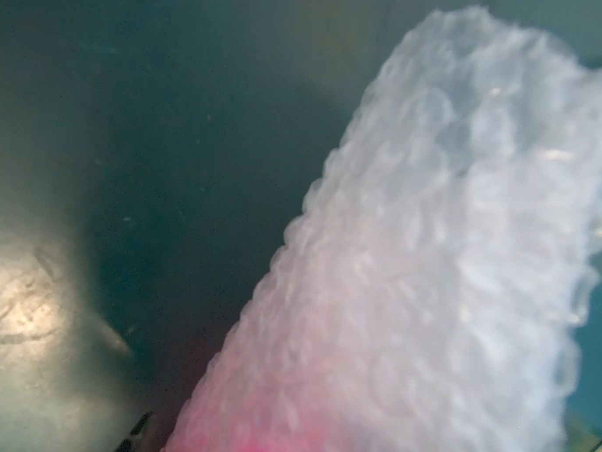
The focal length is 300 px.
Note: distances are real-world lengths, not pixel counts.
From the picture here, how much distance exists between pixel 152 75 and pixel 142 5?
1.4cm

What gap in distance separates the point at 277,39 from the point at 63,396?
117 mm

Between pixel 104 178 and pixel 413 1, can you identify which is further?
pixel 413 1

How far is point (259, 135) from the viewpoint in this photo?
0.09 m

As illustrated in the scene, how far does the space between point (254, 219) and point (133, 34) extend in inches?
2.18

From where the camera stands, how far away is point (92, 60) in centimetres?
6.1

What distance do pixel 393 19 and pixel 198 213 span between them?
0.08m

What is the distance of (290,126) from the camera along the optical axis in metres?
0.09

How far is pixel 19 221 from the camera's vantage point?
62mm

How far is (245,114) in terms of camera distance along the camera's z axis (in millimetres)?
83

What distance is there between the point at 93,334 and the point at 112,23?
78 mm

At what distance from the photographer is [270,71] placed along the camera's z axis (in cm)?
8.3

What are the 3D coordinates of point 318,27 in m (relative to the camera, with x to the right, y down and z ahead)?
(0.004, -0.052, 0.086)

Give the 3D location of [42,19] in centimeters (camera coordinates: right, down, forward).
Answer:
(-5.5, -4.1, 5.5)

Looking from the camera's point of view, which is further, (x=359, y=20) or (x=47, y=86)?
(x=359, y=20)

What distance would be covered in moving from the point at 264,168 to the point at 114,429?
9.7 cm

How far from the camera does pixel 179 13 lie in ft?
0.22

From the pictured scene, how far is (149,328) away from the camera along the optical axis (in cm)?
8.7

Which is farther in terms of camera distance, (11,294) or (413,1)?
(413,1)

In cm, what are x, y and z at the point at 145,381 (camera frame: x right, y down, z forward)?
(-5.2, 4.9, 9.2)

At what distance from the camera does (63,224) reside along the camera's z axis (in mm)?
67
